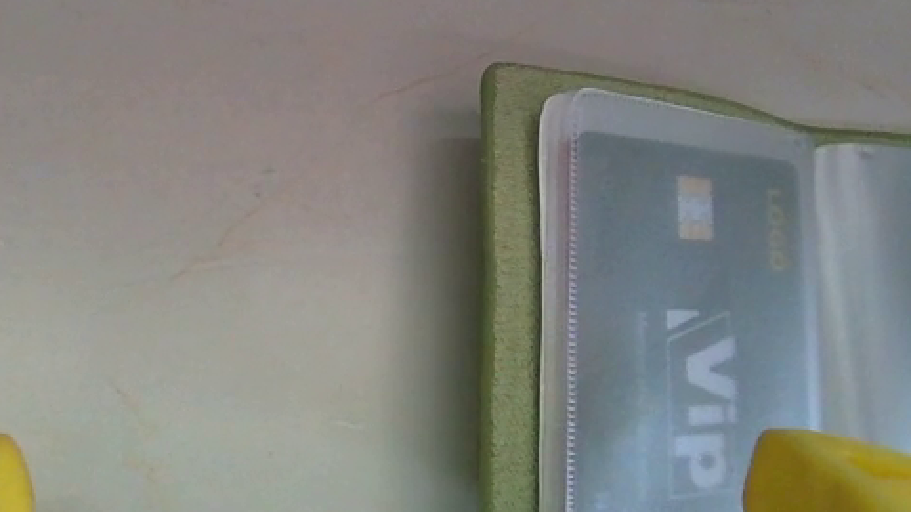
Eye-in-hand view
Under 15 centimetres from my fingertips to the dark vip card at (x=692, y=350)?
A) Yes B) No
A
